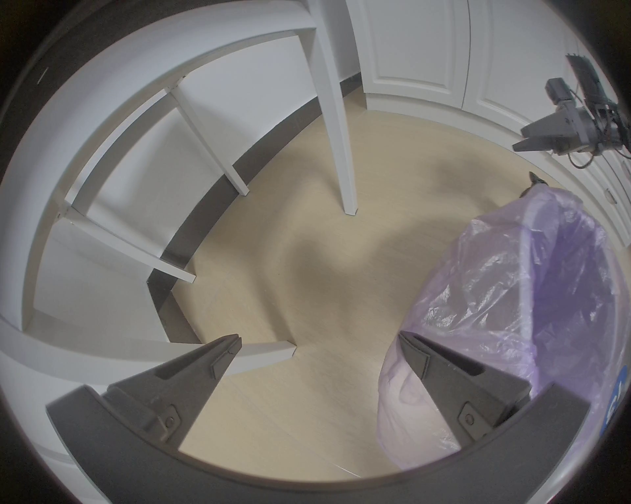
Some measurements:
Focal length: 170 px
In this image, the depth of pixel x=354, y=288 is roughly 323 millimeters.
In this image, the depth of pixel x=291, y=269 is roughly 375 millimeters.
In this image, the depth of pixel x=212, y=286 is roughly 415 millimeters.
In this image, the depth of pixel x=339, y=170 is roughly 282 millimeters.
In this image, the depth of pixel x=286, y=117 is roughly 557 millimeters.
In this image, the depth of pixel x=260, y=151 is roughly 542 millimeters.
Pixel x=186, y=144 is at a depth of 341 millimeters.
